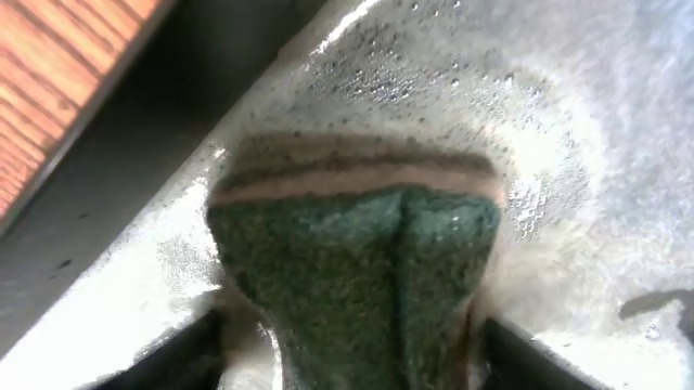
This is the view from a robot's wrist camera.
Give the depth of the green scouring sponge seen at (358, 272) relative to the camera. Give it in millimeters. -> 68 millimeters
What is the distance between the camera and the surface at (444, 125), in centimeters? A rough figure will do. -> 7 centimeters
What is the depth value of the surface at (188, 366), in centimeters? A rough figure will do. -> 7 centimeters
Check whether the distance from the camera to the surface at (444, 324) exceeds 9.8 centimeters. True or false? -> false
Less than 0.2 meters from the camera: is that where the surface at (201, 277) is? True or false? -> true
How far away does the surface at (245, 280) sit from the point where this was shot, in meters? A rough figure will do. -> 0.07 meters
